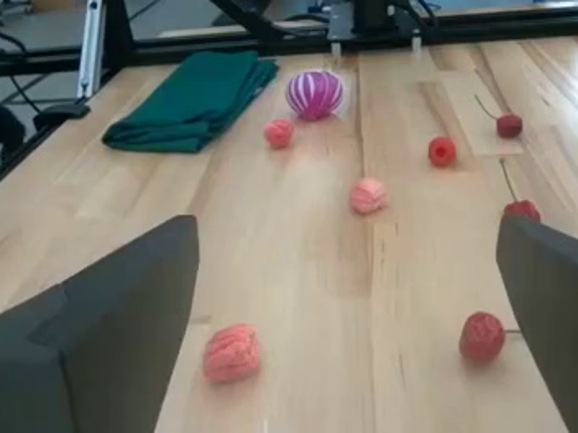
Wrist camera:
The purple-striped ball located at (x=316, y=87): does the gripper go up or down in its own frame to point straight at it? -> down
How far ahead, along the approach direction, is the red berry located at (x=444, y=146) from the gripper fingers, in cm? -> 30.5
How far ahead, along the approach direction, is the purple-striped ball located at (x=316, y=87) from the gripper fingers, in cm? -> 40.9
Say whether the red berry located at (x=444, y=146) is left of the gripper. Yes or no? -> No
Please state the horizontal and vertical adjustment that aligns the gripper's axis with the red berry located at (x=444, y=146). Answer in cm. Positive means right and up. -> (9.9, -9.9)
